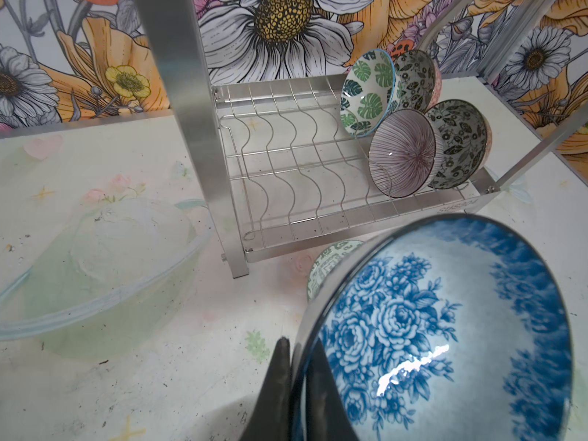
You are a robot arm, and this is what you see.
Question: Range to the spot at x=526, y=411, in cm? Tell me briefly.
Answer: The range from the camera to the spot at x=526, y=411 is 10.9 cm.

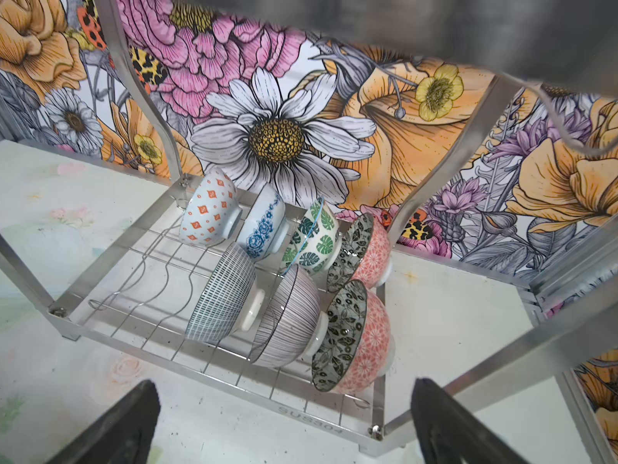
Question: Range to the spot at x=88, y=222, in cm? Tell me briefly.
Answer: The range from the camera to the spot at x=88, y=222 is 42.2 cm.

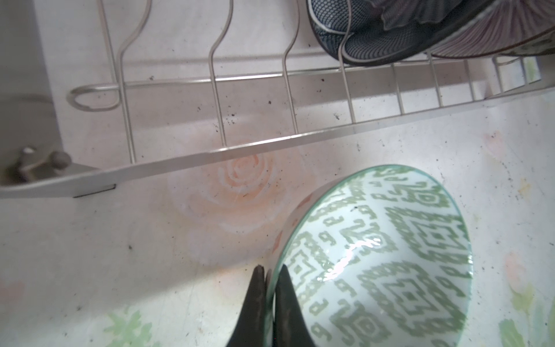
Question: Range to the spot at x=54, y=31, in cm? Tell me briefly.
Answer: The range from the camera to the spot at x=54, y=31 is 11.2 cm.

